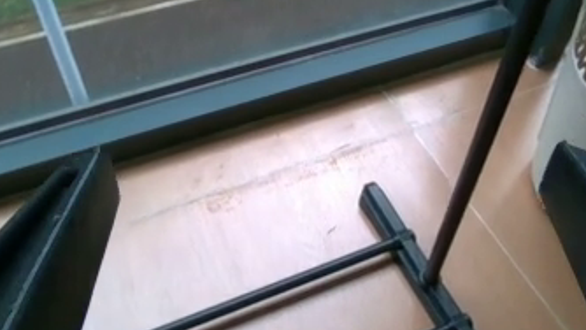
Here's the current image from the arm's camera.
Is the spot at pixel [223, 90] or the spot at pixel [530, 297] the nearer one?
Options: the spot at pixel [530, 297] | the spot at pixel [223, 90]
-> the spot at pixel [530, 297]
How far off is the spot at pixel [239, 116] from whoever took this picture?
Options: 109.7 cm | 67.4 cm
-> 109.7 cm
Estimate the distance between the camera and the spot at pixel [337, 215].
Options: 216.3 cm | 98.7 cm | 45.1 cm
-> 98.7 cm
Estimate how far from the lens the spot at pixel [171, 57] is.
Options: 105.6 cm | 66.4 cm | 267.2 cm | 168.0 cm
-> 105.6 cm
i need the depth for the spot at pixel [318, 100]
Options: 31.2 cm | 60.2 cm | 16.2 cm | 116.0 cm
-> 116.0 cm
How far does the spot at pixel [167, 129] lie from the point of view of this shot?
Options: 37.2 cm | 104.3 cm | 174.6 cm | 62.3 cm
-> 104.3 cm
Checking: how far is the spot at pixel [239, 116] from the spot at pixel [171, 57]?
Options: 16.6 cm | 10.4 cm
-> 16.6 cm
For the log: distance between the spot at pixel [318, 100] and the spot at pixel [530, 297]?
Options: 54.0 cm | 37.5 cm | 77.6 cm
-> 54.0 cm
